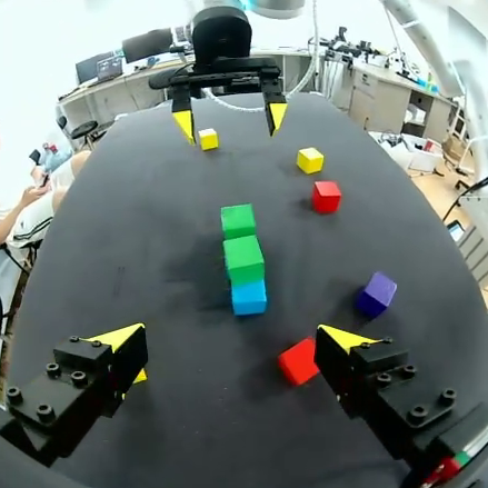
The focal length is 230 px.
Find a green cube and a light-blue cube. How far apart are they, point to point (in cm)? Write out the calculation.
Green cube: pixel (242, 254), depth ≈ 19.8 cm
Light-blue cube: pixel (249, 299), depth ≈ 20.2 cm
Offset in the image plane ≈ 4.1 cm
Depth offset = 20.2 - 19.8 = 0.4 cm
Total distance = √(offset in the image plane² + depth offset²) = √(4.1² + 0.4²) = 4.1 cm
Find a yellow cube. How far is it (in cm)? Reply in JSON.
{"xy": [311, 159], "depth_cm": 33.1}
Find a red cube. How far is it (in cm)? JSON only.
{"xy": [326, 192], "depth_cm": 27.9}
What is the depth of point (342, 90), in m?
1.805
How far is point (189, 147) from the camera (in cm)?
43.8
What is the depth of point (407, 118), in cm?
145.2
